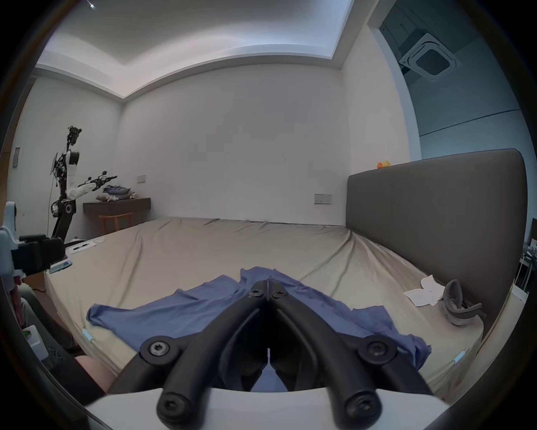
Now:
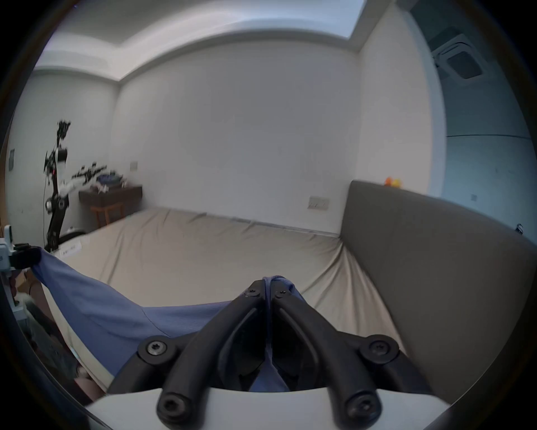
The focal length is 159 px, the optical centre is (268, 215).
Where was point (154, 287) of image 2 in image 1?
[190, 268]
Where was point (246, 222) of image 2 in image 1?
[259, 222]
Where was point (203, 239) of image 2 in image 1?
[225, 234]
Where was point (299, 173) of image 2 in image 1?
[303, 174]
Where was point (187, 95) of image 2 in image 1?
[195, 111]
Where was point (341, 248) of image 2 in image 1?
[350, 233]
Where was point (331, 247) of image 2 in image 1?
[341, 232]
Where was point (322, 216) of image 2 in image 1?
[327, 210]
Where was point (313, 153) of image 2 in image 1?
[313, 156]
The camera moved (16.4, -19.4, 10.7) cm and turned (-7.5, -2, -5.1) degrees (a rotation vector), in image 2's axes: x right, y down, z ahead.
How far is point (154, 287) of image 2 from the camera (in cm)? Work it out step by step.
Match in image 1: (190, 268)
Lens distortion: too large to triangulate
Estimated depth ≈ 51.4 cm
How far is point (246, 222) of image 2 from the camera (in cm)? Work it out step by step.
Match in image 1: (259, 222)
Lens distortion: small
With the camera's turn undone = (259, 222) rotated by (7.5, 2, 5.1) degrees = (265, 201)
Shift in y = 201 - 222 = -21 px
Pixels from centre = 201 - 215 = -14 px
Depth = (focal length · move down - pixels from centre · move ahead) / shift = (159 · (-19.4) - (-14) · 10.7) / (-21) = (-3084.6 - (-149.8)) / (-21) = -2934.8 / (-21) = 139.8 cm
